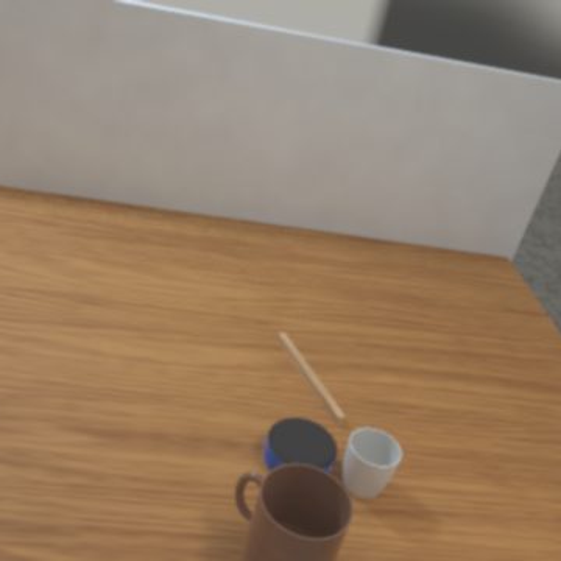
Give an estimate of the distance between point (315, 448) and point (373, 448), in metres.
0.075 m
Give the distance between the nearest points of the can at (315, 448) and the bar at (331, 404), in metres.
0.050 m
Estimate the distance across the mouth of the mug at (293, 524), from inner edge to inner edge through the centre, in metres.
0.091 m
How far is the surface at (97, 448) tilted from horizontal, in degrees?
0°
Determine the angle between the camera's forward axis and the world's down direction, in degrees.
59°
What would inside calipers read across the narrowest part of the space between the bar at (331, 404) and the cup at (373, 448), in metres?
0.068 m
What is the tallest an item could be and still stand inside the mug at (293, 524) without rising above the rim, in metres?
0.089 m
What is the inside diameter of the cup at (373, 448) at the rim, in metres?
0.059 m
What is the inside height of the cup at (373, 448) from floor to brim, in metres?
0.052 m
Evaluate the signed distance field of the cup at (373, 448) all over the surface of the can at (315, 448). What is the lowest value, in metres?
0.009 m
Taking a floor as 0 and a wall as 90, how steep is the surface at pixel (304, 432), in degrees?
0°
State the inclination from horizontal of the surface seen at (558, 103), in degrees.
90°
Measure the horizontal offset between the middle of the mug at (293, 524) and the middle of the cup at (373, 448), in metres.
0.157 m
